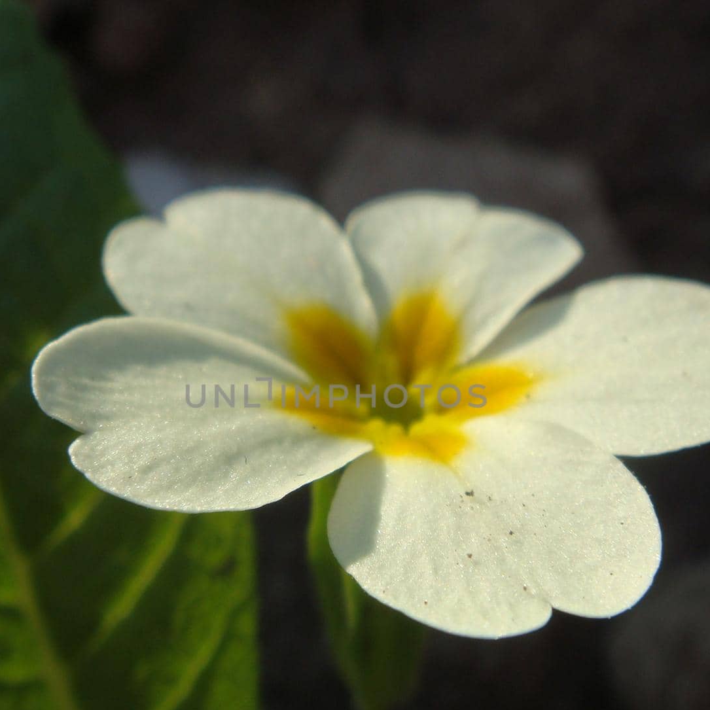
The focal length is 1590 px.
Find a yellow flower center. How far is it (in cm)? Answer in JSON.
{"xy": [396, 379], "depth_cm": 7.3}
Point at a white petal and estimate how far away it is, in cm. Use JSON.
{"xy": [177, 432], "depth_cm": 6.1}
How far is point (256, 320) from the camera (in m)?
0.069
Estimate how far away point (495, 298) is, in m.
0.072
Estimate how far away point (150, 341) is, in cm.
6.4
